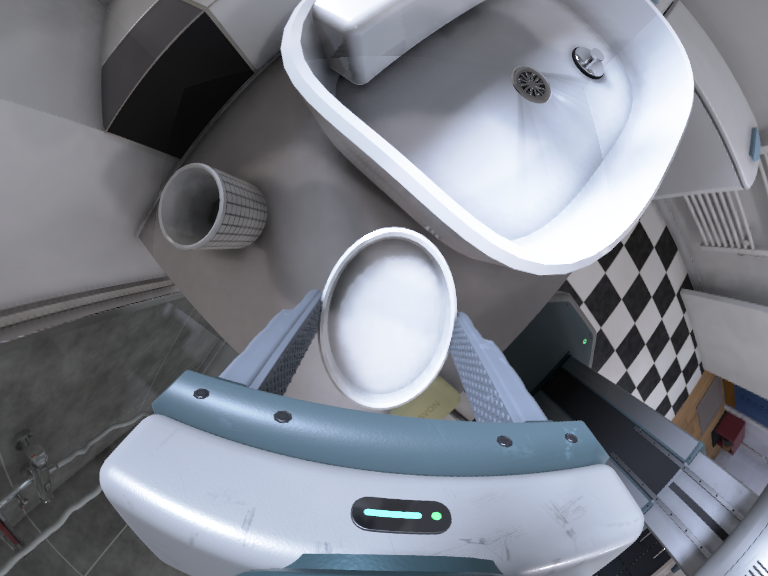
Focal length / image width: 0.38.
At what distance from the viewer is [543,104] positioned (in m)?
0.266

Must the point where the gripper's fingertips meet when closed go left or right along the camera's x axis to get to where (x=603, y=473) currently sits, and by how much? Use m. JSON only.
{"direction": "right", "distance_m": 0.056}

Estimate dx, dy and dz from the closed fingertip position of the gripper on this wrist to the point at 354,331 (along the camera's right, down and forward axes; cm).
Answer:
(-2.3, 1.0, -0.2)

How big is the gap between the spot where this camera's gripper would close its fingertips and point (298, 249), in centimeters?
16.0

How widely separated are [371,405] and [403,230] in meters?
0.123

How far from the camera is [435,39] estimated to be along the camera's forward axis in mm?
257

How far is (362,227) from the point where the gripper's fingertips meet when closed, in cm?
13.9

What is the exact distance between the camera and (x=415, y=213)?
0.238 m

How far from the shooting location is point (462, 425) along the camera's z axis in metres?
0.073

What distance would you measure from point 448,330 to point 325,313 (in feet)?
0.274

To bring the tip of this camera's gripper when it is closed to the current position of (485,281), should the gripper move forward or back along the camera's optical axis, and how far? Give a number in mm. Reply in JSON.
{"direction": "forward", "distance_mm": 113}

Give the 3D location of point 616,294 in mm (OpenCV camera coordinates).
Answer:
(1202, 34, 1198)

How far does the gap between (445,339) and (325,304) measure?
84 mm

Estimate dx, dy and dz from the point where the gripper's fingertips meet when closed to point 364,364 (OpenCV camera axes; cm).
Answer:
(-1.6, 3.5, 0.2)

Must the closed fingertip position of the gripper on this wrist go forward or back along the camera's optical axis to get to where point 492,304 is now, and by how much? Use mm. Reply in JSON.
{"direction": "forward", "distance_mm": 117}

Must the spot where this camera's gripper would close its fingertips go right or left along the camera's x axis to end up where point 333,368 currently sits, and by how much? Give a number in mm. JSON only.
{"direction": "left", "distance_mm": 38}

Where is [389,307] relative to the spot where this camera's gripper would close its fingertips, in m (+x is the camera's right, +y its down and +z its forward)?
(0.002, -0.007, -0.004)

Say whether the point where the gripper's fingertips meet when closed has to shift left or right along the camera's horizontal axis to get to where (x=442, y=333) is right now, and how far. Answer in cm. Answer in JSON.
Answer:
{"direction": "right", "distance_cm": 4.0}

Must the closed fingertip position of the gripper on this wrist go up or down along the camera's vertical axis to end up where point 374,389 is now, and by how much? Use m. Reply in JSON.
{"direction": "down", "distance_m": 0.055}

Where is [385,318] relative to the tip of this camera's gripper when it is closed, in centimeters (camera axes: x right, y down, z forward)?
(-0.1, 0.1, -0.3)
